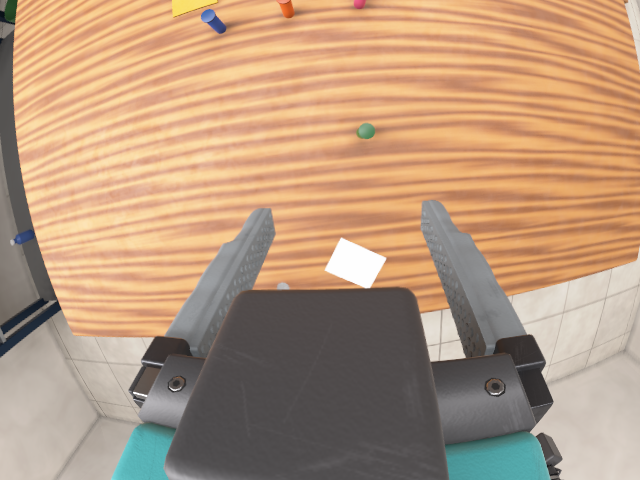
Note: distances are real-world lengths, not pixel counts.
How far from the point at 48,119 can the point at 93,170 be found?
265mm

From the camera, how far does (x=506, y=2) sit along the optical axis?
1.736 feet

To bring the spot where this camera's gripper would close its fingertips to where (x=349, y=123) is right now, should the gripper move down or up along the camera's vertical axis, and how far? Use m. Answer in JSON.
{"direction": "up", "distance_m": 0.242}

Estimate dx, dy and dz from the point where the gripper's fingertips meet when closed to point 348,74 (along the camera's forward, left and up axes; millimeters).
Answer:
(447, -48, 349)

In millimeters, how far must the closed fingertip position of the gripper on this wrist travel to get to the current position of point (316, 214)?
545

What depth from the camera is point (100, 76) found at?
61.1 centimetres

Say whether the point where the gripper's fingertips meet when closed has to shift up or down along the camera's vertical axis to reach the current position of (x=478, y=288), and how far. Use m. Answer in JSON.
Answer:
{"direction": "down", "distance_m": 0.028}

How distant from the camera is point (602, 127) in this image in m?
0.603

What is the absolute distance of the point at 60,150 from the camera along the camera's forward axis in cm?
67.0

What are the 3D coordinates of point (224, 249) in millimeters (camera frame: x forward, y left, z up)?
(132, 41, -4)

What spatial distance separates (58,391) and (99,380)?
0.442m

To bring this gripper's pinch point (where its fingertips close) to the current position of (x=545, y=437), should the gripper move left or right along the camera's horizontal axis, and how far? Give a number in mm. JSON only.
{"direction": "right", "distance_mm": 218}

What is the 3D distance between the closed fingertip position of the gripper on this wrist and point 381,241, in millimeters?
572

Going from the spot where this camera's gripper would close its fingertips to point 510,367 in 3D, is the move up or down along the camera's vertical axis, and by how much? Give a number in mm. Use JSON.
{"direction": "down", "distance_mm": 39}

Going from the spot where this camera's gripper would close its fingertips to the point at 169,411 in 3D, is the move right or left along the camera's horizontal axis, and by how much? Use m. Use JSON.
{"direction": "left", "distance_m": 0.046}

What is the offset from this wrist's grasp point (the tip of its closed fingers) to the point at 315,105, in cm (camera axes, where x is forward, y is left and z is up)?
(47.1, 2.4, 28.1)

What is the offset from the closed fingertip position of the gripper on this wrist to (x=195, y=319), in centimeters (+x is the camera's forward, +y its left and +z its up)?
(-7.5, 5.4, -3.7)

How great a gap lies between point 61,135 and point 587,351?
11.442ft

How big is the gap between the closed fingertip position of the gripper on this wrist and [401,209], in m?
0.563

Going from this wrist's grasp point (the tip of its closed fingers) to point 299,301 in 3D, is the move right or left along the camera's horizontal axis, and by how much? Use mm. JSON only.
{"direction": "left", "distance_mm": 18}
